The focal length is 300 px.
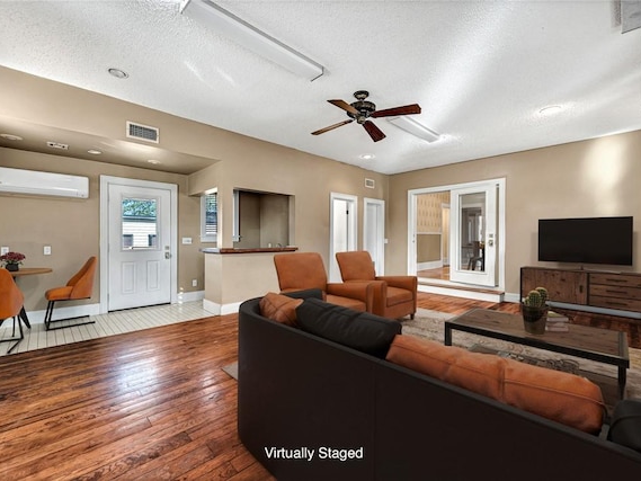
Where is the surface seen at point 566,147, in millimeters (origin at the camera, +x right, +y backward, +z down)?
(4032, -4965, -1536)

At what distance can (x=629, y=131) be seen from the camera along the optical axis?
14.4ft

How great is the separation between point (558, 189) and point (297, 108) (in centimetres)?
454

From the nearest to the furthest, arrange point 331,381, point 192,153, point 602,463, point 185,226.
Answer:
point 602,463, point 331,381, point 192,153, point 185,226

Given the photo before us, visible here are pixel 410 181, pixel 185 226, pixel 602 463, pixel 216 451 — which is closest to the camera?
pixel 602 463

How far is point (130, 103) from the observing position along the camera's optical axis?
3.47 meters

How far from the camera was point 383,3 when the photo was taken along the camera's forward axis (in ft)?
6.75

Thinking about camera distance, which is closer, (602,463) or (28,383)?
(602,463)

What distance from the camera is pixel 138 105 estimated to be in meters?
3.53

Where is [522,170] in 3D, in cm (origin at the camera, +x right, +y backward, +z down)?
(362, -541, -125)

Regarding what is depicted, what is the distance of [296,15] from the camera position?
2153mm

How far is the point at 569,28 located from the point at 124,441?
4.16m

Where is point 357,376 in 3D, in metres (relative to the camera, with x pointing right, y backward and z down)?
(0.13, -1.05, 0.48)

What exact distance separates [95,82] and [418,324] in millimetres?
4643

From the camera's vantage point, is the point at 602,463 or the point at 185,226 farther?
the point at 185,226

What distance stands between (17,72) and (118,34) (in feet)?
4.61

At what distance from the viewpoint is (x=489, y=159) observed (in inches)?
228

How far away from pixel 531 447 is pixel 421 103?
11.8ft

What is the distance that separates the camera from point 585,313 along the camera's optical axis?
4.66 m

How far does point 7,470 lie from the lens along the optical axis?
1.49 metres

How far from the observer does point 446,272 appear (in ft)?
28.4

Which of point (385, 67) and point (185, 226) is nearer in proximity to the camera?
point (385, 67)

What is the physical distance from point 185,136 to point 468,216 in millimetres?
5432
